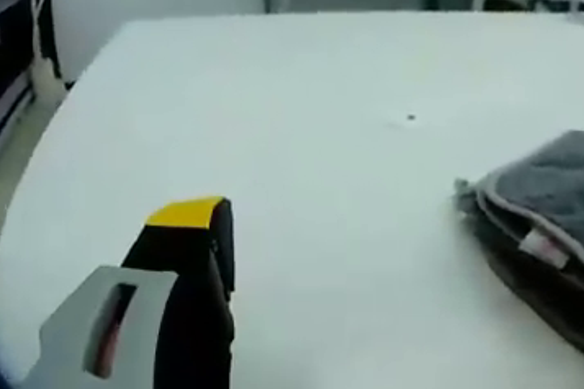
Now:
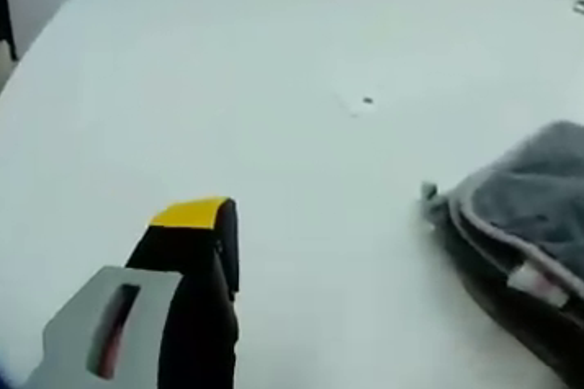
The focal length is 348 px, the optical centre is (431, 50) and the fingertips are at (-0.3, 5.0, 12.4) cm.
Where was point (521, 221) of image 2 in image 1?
[534, 198]
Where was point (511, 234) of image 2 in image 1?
[523, 207]
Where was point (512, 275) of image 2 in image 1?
[523, 240]
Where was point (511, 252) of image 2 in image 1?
[522, 221]
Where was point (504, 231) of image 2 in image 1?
[518, 205]
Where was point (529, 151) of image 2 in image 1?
[546, 151]
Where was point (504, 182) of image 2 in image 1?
[523, 172]
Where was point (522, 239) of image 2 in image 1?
[532, 211]
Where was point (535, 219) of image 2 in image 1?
[545, 197]
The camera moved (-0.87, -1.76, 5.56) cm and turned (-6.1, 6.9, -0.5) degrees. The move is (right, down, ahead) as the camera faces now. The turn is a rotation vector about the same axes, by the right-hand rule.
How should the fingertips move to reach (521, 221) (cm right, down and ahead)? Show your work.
In image 1: (534, 198)
Lens distortion: large, but it mostly cancels out here
Without the rotation = (534, 198) rotated by (6.1, -6.9, 0.5) degrees = (486, 153)
Disparity in y = 153 - 221 = -68 px
Pixels from centre = 153 - 50 = 103 px
Depth = (focal length × move down - pixels from centre × move ahead) / disparity = (348 × (-1.76) - 103 × 5.56) / (-68) = (-612.48 - 572.68) / (-68) = -1185.16 / (-68) = 17.4 cm
Right of the camera ≈ 5.1 cm
Down from the camera ≈ 9.6 cm
From the fingertips = (right, down, depth) - fingertips = (5.1, 9.6, 17.4) - (-0.3, 5.0, 12.4) = (5.4, 4.6, 5.0) cm
Would closing now pinch that exact spot? no
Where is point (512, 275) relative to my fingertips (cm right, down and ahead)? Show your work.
In image 1: (523, 240)
Lens distortion: too large to triangulate
Estimated depth ≈ 14.6 cm
Right of the camera ≈ 4.1 cm
Down from the camera ≈ 11.4 cm
From the fingertips = (right, down, depth) - fingertips = (4.1, 11.4, 14.6) - (-0.3, 5.0, 12.4) = (4.4, 6.4, 2.2) cm
Would closing now pinch that exact spot? no
